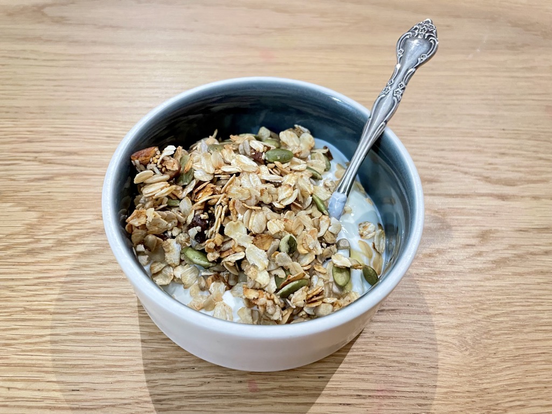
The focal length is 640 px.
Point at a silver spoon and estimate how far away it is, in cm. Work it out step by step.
Position in the image: (387, 103)
Edges: (329, 214), (430, 20)
Apparent span = √((430 − 329)² + (214 − 20)²) = 219 px
Physical span ≈ 9.3 cm
Distance = focal length × physical span / apparent span = 640 × 9.3 / 219 = 27.2 cm
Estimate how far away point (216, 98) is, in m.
0.282
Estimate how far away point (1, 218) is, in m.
0.296
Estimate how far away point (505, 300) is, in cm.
28.2
